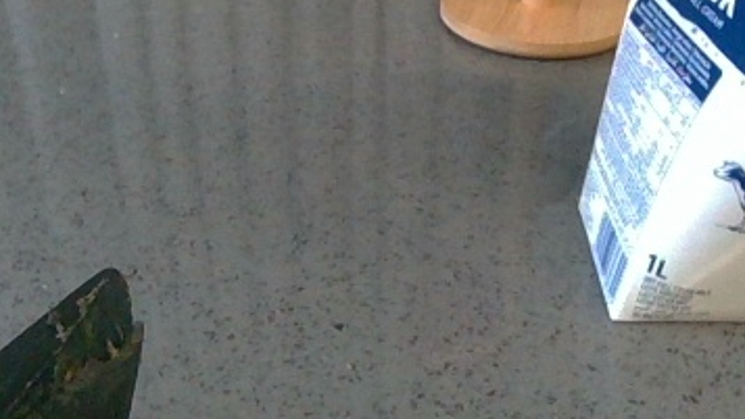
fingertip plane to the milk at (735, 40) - 15.2 cm
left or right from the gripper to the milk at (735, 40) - right
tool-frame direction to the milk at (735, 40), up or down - down
